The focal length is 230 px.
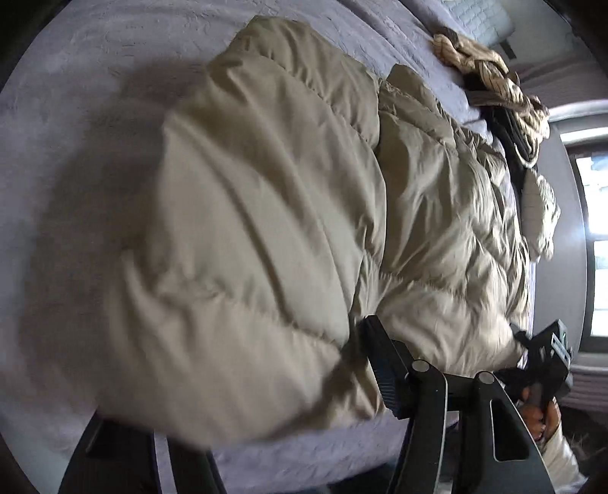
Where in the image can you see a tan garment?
(490, 76)

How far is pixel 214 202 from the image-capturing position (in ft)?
0.221

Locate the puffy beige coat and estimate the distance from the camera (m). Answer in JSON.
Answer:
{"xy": [274, 212], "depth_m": 0.080}

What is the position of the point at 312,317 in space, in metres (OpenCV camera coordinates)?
(0.002, 0.022, 0.089)

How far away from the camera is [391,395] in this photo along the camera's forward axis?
69 millimetres

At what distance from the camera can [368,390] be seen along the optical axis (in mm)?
100

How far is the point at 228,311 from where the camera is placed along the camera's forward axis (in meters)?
0.069

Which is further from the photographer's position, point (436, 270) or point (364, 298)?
point (436, 270)

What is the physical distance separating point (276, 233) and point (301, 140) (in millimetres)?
45

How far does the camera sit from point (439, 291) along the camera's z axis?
0.485 feet

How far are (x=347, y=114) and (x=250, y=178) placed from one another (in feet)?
0.270

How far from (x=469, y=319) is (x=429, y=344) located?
0.185ft

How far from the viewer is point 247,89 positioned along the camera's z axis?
0.238 feet

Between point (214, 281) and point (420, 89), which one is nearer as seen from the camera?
point (214, 281)

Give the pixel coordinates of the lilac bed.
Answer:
[76,113]

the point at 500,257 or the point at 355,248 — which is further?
the point at 500,257

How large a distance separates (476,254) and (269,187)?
19.3 centimetres

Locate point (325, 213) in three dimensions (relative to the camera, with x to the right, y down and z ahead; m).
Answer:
(0.008, -0.020, 0.099)

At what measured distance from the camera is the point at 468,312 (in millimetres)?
155

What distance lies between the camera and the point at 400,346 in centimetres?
8.9
